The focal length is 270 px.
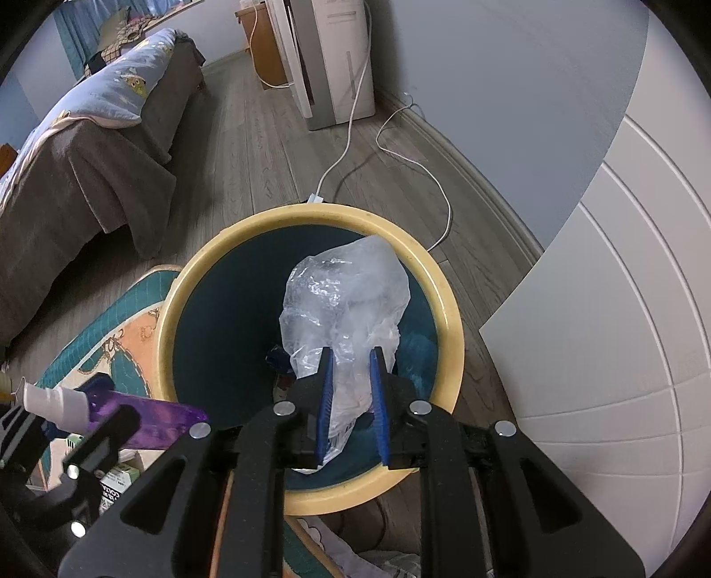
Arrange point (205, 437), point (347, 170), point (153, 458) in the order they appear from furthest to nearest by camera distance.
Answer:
1. point (347, 170)
2. point (153, 458)
3. point (205, 437)

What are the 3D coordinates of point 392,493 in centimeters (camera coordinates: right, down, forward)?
(6.2, 31.6, 33.6)

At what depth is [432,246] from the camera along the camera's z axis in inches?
20.82

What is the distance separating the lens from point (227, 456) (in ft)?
0.20

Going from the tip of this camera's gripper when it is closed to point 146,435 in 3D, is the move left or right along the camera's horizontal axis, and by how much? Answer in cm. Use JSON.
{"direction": "left", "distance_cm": 10.5}

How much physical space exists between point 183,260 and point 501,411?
0.77m

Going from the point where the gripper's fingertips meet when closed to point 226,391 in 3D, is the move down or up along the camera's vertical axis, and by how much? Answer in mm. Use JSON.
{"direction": "down", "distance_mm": 75}

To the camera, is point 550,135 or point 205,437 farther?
point 550,135

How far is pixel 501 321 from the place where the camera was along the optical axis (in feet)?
1.13

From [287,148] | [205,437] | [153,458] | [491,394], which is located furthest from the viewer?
[287,148]

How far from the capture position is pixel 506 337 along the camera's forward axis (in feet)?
1.12

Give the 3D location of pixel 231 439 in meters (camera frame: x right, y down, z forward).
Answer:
(-0.036, 0.044, 0.067)

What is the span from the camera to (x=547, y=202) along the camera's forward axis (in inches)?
13.96

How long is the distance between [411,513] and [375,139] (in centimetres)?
89.4

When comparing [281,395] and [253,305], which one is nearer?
[253,305]

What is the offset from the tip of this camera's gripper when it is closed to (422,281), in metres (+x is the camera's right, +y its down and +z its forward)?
(0.054, -0.044, 0.080)

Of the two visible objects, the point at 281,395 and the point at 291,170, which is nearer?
the point at 281,395

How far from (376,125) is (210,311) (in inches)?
30.68

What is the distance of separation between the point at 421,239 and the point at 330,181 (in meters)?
0.28

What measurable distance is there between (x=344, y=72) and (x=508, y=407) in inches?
36.37

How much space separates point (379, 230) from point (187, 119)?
1568 millimetres

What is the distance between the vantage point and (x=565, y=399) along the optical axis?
22.2 centimetres

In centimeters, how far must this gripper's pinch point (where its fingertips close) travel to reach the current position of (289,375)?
24.5

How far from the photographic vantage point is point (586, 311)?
0.580 ft

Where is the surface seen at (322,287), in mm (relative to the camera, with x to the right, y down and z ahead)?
(-13, -1, 120)

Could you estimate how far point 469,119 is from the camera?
0.45 m

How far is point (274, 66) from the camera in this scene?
973 mm
